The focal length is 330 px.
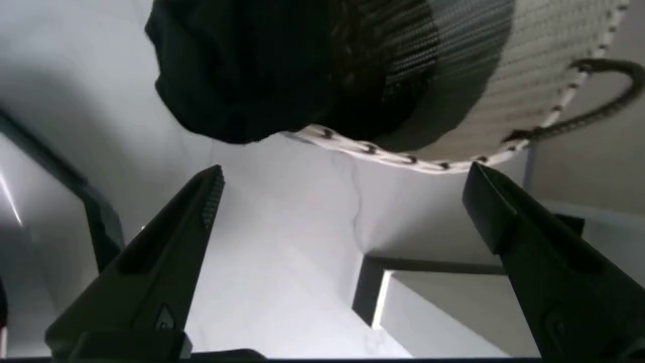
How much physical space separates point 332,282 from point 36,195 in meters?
0.616

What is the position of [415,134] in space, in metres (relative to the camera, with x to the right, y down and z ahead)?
(0.154, -0.077, 0.525)

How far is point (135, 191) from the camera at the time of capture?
60.2cm

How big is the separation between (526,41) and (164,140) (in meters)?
0.623

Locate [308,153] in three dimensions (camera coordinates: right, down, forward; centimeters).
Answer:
(-2.3, -6.3, 72.5)

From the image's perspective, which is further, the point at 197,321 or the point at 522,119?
the point at 197,321

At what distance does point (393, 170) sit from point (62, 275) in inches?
26.33

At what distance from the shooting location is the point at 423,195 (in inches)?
34.64

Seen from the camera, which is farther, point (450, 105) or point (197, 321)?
point (197, 321)

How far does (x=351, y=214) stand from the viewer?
0.798 metres

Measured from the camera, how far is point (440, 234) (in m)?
0.933

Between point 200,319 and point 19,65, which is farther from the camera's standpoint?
point 200,319

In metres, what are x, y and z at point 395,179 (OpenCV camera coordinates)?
(0.194, -0.006, 0.833)

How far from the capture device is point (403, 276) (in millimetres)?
755

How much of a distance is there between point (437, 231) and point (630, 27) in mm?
726

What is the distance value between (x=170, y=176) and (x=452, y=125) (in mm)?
502

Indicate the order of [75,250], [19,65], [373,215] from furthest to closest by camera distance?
[373,215] > [19,65] > [75,250]

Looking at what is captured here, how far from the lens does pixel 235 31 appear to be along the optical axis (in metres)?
0.211

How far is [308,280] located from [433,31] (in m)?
0.604

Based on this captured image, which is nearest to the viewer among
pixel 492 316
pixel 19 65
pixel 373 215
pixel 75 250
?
pixel 75 250

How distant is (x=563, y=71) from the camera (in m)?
0.392

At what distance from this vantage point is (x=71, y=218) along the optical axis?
366 mm

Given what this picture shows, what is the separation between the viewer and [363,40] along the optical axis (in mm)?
710
